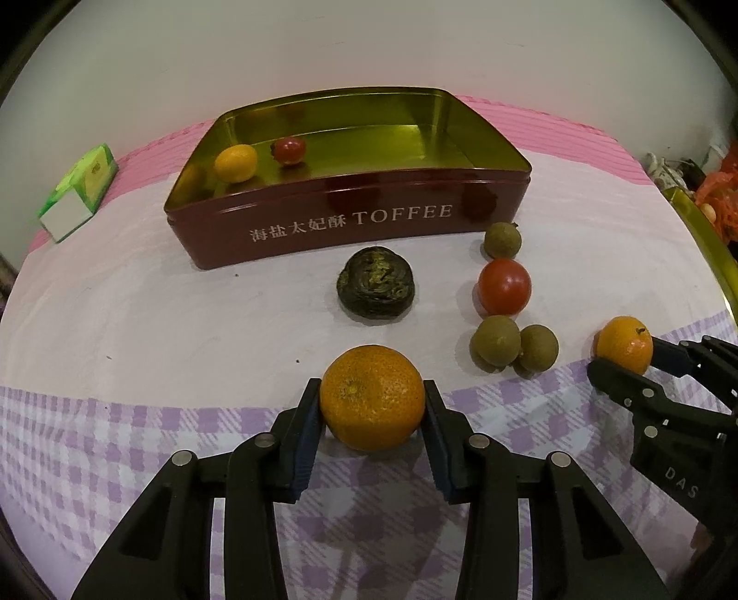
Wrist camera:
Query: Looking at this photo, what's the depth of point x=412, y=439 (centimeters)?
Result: ~11.9 centimeters
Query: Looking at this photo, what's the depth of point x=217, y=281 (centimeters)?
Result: ~16.1 centimeters
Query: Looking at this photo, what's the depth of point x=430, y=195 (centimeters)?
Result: ~15.0 centimeters
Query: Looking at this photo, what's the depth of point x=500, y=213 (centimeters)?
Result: ~16.9 centimeters
